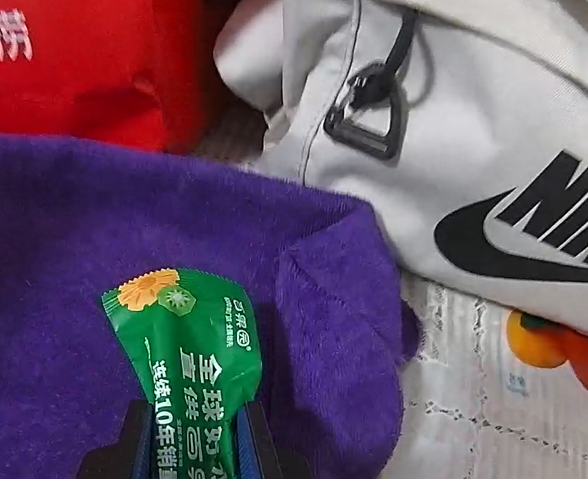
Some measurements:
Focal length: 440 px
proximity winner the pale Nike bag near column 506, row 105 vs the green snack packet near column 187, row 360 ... the green snack packet
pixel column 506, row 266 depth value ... 7.4 in
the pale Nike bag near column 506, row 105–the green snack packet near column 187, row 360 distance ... 5.8 in
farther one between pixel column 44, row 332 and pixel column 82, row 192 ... pixel column 82, row 192
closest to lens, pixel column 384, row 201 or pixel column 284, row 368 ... pixel column 284, row 368
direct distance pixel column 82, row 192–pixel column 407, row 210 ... 6.1 in
